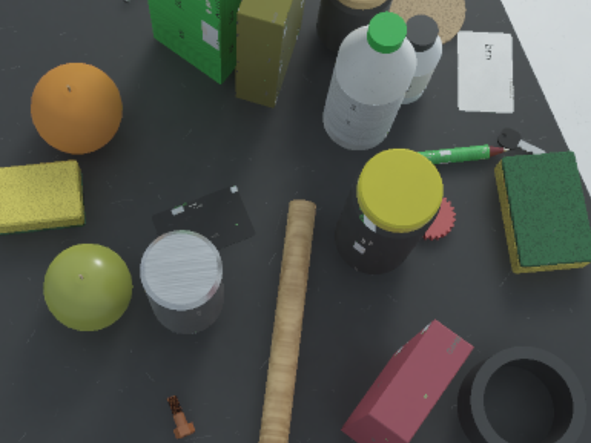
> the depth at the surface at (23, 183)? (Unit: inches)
approximately 32.8 inches
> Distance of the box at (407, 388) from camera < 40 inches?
yes
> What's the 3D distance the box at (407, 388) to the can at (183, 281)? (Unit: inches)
approximately 7.6 inches
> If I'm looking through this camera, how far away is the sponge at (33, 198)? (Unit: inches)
approximately 32.7 inches
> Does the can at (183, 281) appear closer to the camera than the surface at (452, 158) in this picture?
yes
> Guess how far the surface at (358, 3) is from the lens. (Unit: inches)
approximately 32.6 inches
